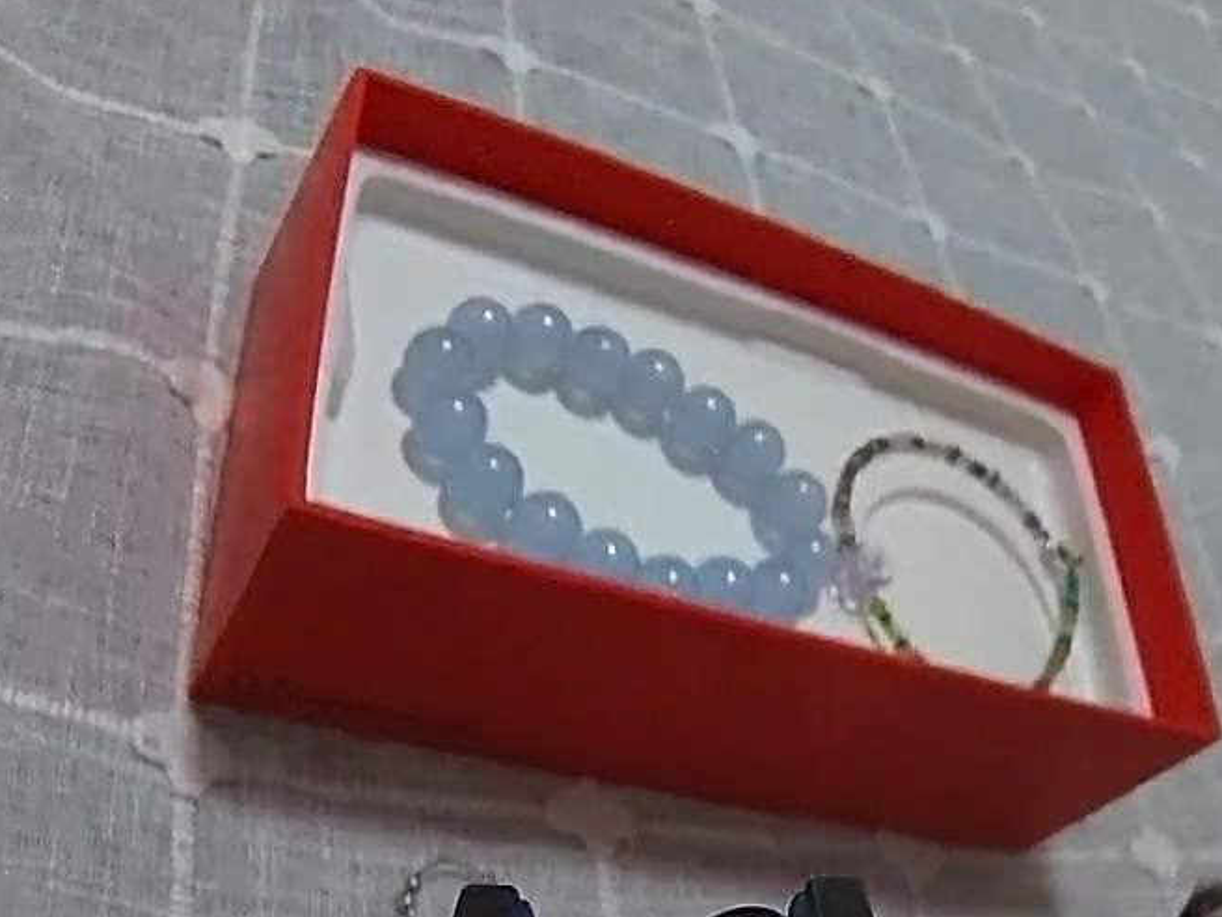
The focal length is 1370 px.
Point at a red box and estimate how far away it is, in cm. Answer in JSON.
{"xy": [677, 720], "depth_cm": 22.3}
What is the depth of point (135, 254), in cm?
24.5
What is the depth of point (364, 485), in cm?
20.2
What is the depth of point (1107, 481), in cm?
29.1
